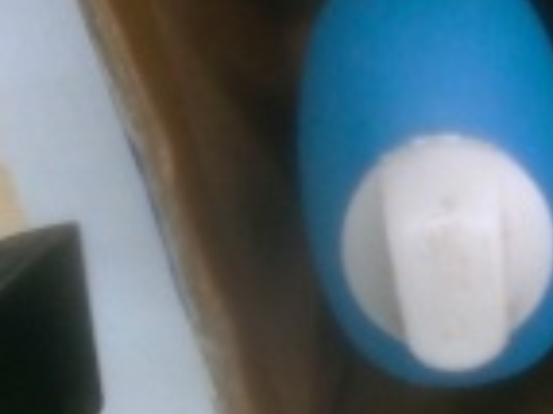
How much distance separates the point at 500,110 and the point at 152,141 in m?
0.065

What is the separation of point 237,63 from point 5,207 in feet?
0.570

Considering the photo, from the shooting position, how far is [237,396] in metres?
0.164

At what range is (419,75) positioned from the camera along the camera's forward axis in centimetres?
14.1

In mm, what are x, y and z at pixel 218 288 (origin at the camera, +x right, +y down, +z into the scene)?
(-11, 16, 165)

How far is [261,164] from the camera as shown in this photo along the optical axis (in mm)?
223

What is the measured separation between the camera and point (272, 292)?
0.644 ft

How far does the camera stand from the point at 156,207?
6.36 inches

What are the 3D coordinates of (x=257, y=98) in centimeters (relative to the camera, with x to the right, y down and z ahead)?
(-0.5, -3.1, 24.3)

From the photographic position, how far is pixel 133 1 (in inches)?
6.60

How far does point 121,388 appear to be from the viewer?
35.8cm

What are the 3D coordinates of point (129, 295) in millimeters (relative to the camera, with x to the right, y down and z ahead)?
(-59, 37, 352)

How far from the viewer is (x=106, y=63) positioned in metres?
0.159

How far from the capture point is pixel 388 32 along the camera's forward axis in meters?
0.150
